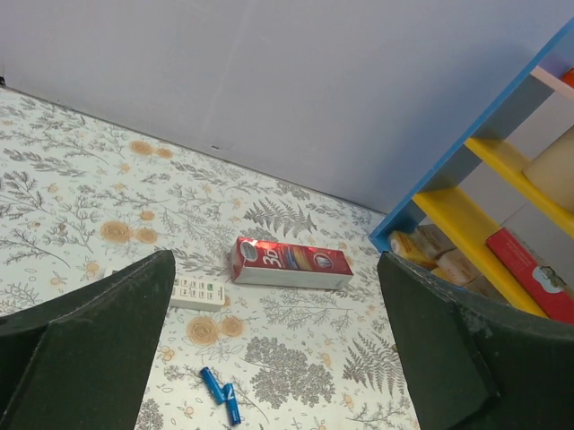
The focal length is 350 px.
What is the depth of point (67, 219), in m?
0.459
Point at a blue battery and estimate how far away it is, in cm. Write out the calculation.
Position in the image: (208, 376)
Opposite edges: (203, 368), (222, 402)
Size in the image = sqrt((222 - 203)^2 + (402 - 368)^2) = 39 px
Physical size: about 4.2 cm
Depth = focal length * physical size / size in the image = 350 * 4.2 / 39 = 37.7 cm
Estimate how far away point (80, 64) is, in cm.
58.6
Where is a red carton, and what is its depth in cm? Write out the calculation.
Position in the image: (260, 262)
Opposite edges: (290, 285), (293, 244)
Size in the image = sqrt((293 - 290)^2 + (285 - 244)^2) = 41 px
Physical size: about 6.5 cm
Depth = focal length * physical size / size in the image = 350 * 6.5 / 41 = 55.5 cm
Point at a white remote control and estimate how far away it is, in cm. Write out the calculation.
Position in the image: (192, 293)
Opposite edges: (195, 309), (201, 280)
Size in the image = sqrt((201 - 195)^2 + (309 - 280)^2) = 30 px
Physical size: about 3.7 cm
Depth = focal length * physical size / size in the image = 350 * 3.7 / 30 = 43.2 cm
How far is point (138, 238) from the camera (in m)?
0.489
